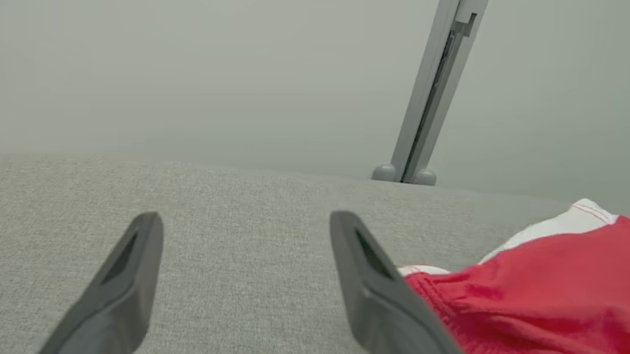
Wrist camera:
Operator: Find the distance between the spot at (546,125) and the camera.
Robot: 30.5 in from the camera.
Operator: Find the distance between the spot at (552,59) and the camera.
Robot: 28.4 in from the camera.
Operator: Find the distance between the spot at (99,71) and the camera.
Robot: 26.0 in from the camera.
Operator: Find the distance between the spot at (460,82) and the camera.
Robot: 28.7 in from the camera.
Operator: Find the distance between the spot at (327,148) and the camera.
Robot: 30.2 in from the camera.
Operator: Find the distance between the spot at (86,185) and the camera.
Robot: 13.4 in from the camera.
